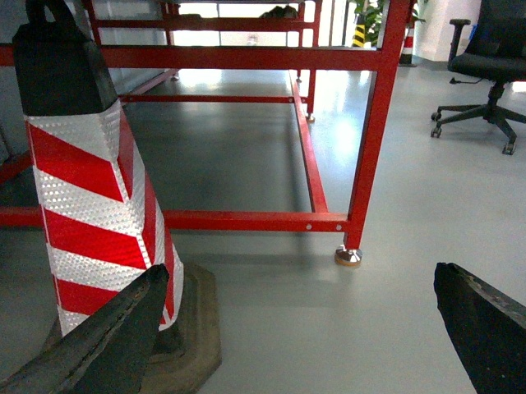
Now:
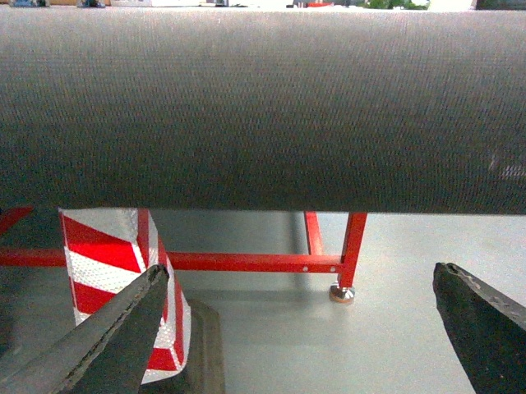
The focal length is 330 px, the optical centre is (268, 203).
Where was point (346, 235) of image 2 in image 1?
[353, 192]
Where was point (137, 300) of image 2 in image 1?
on the gripper
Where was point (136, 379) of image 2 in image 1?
on the gripper
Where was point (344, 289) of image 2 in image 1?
[351, 251]
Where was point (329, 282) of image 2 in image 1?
[334, 244]
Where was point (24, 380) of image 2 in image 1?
on the gripper
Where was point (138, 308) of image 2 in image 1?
on the gripper
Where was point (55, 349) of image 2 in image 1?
on the gripper
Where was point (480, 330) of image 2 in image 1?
on the gripper
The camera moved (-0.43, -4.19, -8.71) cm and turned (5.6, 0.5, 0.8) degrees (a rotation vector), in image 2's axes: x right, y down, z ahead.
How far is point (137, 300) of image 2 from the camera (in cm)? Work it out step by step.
Same point in image 1: it moves with the camera, so can't triangulate
Depth by eye ≈ 8.0 cm
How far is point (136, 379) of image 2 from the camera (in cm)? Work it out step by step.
Same point in image 1: it moves with the camera, so can't triangulate
Depth by eye ≈ 8.3 cm
